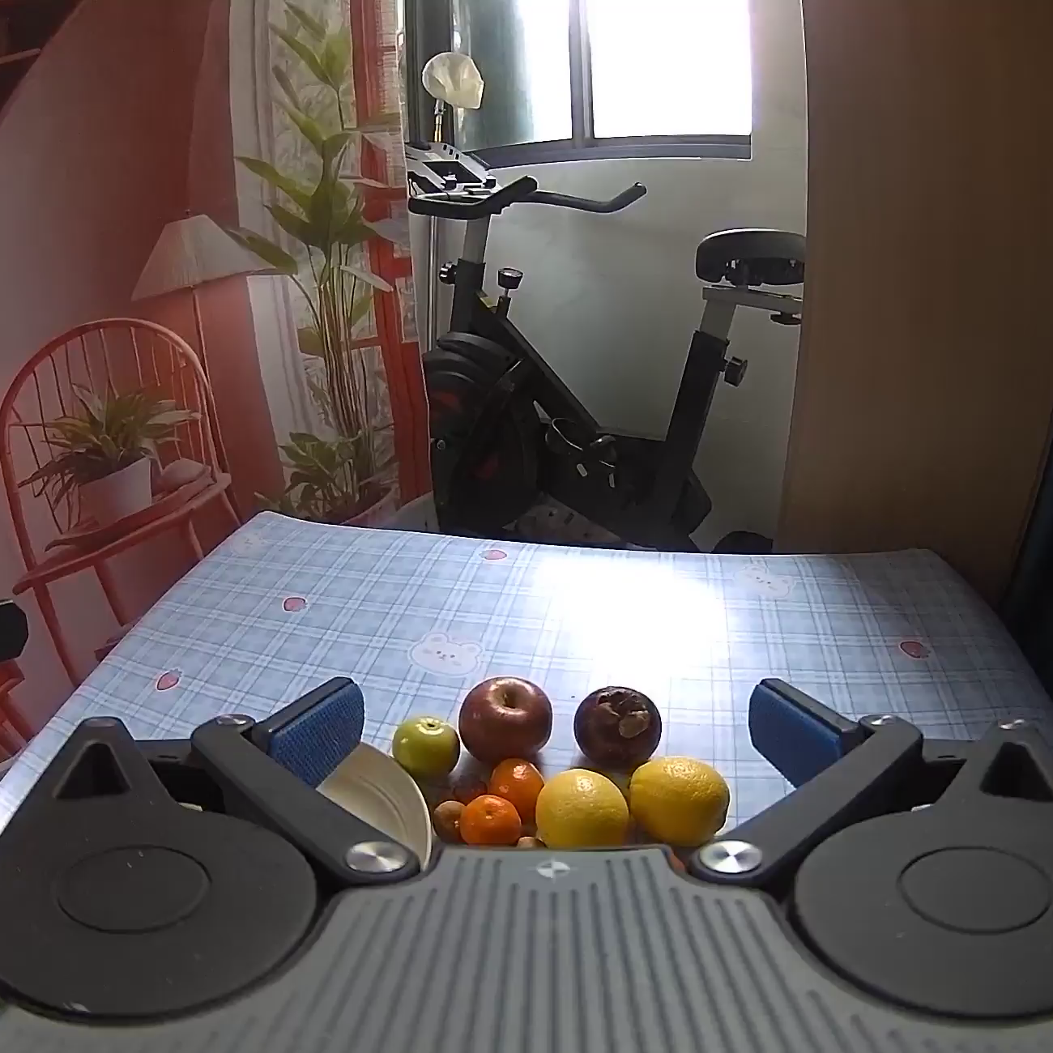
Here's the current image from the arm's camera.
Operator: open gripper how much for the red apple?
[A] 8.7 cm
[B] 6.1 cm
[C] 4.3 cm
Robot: B
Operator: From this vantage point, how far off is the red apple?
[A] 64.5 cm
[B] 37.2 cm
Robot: B
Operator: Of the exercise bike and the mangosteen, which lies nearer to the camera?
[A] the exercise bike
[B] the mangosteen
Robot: B
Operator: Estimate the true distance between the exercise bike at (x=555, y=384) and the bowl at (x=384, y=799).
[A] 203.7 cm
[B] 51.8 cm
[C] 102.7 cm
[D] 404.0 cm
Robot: C
